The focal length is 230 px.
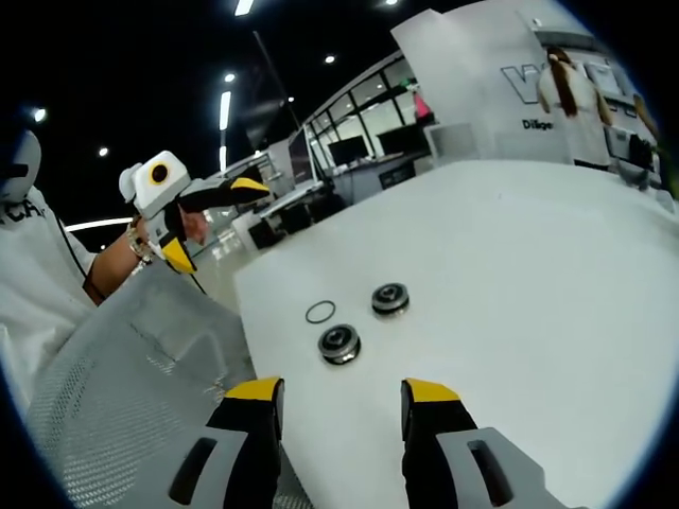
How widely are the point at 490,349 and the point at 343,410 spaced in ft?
0.457

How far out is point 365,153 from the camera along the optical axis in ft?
8.708

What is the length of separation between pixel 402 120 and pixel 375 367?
3.811 metres

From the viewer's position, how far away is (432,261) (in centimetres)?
30.9

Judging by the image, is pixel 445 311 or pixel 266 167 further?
pixel 266 167

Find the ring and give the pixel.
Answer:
(320, 312)

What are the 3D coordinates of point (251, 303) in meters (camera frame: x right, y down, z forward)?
(-0.171, 0.064, 0.398)

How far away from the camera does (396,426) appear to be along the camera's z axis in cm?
13.6

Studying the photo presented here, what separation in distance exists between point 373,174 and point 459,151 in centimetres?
88.7

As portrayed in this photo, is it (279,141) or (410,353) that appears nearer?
(410,353)

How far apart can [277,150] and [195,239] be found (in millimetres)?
5333

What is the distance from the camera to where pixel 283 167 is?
453.1 cm

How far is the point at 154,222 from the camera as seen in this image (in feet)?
0.635

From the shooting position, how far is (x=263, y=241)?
3.855 m

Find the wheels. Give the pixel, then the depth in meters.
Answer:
[340,344], 0.211 meters

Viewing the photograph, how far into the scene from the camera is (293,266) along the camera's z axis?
0.484 meters

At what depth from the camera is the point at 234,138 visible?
359.3 centimetres

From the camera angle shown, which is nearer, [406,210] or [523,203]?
[523,203]

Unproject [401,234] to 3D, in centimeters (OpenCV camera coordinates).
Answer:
(11.5, -6.8, 42.4)
